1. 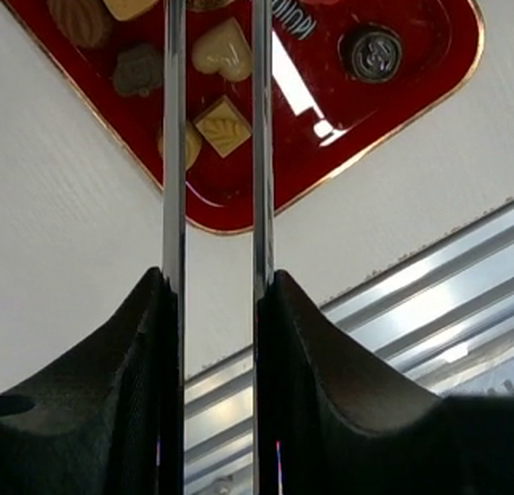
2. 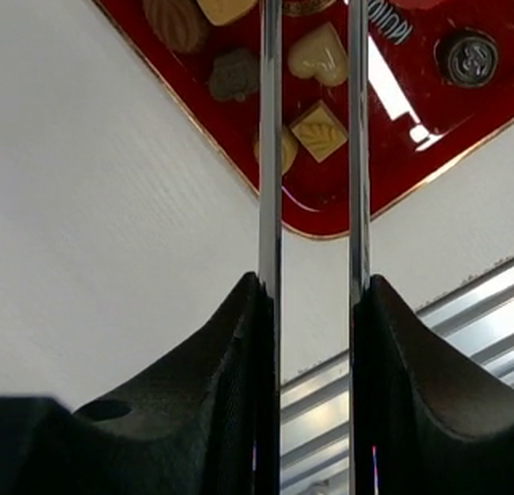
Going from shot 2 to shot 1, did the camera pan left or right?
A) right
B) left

A

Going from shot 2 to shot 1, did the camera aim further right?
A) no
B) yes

B

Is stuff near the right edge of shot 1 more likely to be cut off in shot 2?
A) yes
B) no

A

